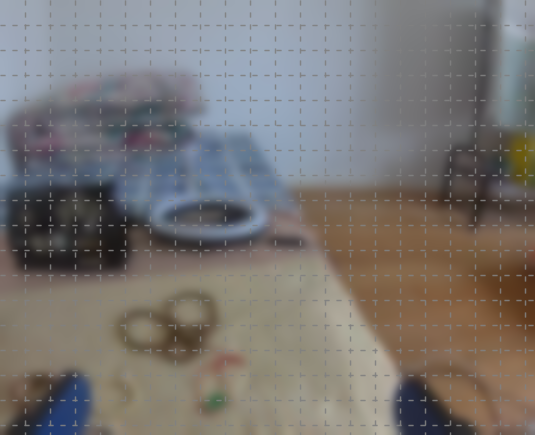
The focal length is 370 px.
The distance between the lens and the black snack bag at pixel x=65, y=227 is 0.6 metres.
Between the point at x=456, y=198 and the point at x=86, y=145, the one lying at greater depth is the point at x=456, y=198.
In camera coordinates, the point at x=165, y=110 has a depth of 1.3 metres.
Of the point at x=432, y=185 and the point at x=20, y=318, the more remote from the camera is the point at x=432, y=185.
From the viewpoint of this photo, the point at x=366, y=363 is 0.4 metres away.
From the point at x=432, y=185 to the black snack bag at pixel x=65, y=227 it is 2.1 metres.
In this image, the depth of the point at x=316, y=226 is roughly 1.6 metres.
